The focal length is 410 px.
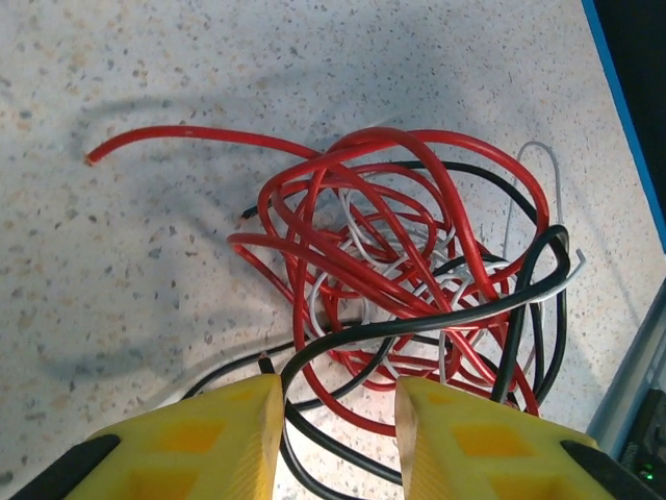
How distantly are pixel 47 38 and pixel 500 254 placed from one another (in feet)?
0.796

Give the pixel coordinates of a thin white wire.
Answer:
[535, 143]

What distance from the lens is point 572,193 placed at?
1.080 feet

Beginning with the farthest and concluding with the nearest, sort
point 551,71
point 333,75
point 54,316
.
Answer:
point 551,71 > point 333,75 > point 54,316

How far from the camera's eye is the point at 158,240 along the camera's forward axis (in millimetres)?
136

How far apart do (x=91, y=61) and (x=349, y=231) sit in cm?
11.0

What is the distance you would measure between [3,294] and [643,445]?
420 mm

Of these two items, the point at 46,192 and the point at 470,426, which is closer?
the point at 470,426

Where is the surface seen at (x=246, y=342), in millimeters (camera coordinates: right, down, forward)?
(-32, 34, 149)

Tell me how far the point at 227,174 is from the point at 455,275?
3.85 inches

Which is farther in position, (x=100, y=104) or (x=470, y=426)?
(x=100, y=104)

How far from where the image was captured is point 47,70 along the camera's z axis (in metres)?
0.124

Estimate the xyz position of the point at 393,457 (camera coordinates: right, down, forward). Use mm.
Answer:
(27, 93, 181)

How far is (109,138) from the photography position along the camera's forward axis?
13.2 cm

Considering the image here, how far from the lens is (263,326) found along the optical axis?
0.504 ft

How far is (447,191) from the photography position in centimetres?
9.1

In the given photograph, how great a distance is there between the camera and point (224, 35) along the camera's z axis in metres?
0.162

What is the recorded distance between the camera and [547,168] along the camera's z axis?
310 millimetres
